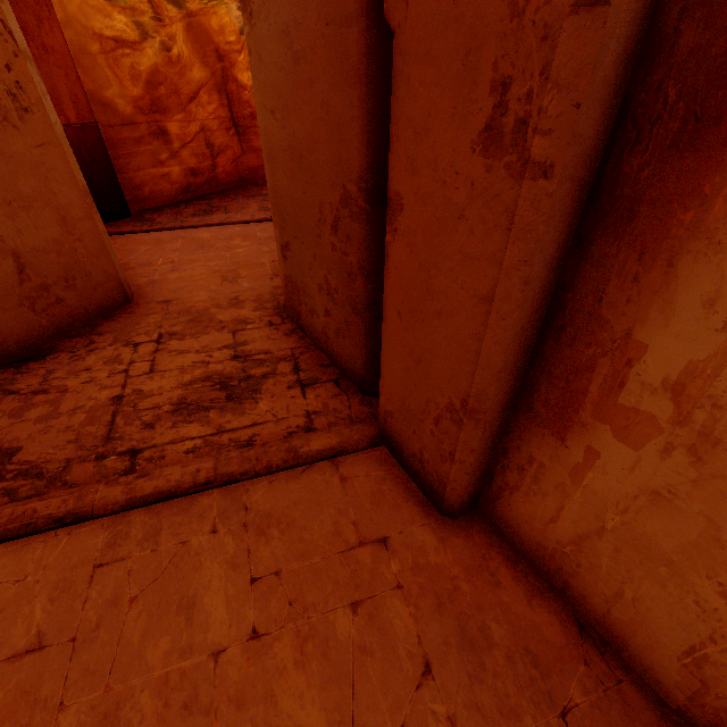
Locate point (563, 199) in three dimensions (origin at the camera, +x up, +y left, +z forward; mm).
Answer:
(626, -764, 1386)

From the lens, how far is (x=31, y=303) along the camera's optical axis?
4.30 m

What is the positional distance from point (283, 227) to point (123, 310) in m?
2.88

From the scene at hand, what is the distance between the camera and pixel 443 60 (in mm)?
1482

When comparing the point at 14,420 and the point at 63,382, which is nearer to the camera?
the point at 14,420

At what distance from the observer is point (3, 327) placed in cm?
413

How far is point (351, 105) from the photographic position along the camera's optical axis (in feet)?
7.88

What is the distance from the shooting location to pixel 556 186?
4.34ft

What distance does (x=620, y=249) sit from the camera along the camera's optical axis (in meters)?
1.42

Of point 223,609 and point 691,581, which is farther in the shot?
point 223,609

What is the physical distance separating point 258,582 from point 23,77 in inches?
210

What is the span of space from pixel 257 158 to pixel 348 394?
10529 millimetres

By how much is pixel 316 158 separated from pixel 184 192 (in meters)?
8.74

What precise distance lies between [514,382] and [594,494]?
27.6 inches

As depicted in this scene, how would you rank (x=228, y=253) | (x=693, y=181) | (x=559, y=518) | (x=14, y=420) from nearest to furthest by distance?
(x=693, y=181), (x=559, y=518), (x=14, y=420), (x=228, y=253)

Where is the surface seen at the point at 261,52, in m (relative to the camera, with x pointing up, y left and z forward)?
(2.71, 0.89, 3.17)

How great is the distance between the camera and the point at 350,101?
2398 millimetres

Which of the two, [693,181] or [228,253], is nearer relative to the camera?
[693,181]

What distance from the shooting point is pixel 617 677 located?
6.67 ft

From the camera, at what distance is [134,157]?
28.2 ft

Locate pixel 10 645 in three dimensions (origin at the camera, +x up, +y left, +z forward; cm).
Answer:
(-166, 208, 214)

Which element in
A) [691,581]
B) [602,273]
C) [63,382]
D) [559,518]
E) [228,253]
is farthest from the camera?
[228,253]

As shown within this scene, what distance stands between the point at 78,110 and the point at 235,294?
5709 millimetres
